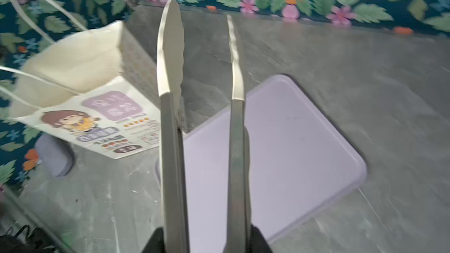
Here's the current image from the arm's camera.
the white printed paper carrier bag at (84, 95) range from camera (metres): 0.339
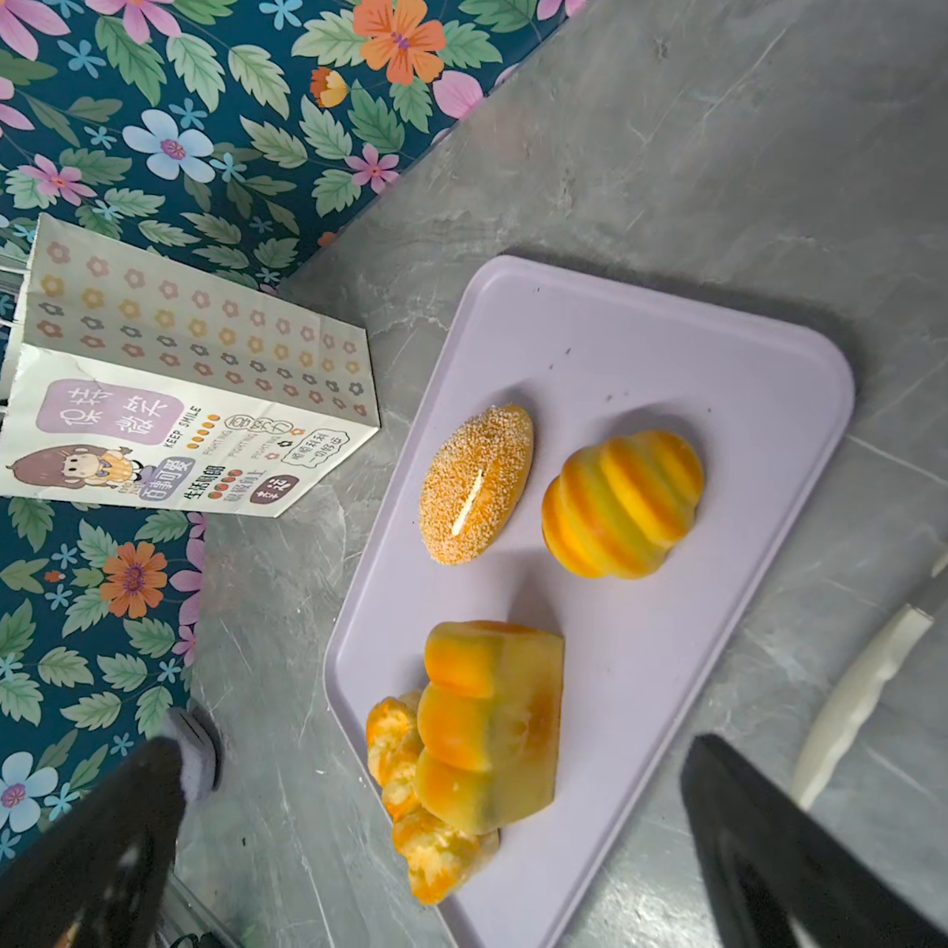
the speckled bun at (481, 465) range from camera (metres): 0.328
